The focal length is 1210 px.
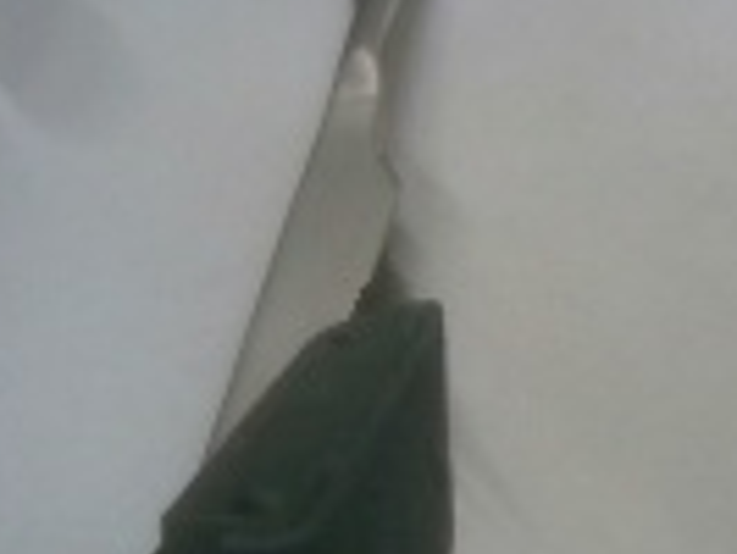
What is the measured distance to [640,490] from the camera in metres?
0.209

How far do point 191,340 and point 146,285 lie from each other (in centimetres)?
1.9

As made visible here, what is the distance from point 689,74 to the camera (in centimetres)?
25.4

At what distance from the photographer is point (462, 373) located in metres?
0.233

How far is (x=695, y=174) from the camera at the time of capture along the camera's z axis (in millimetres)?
240

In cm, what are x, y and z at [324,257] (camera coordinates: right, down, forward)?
(-0.7, -0.4, 23.7)

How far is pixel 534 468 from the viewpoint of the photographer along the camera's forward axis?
0.218 meters

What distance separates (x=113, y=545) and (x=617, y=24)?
0.150m

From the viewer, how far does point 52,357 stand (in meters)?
0.268

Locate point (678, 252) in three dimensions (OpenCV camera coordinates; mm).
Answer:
(61, -5, 232)

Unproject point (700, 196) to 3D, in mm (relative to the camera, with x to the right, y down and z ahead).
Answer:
(67, -16, 237)

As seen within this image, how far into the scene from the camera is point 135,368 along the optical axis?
0.852 ft

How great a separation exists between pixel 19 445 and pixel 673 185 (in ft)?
0.456

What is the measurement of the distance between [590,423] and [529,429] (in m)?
0.011

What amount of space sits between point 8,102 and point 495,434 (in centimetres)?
15.6

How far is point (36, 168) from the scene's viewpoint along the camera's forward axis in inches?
11.78

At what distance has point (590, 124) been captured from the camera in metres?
0.256
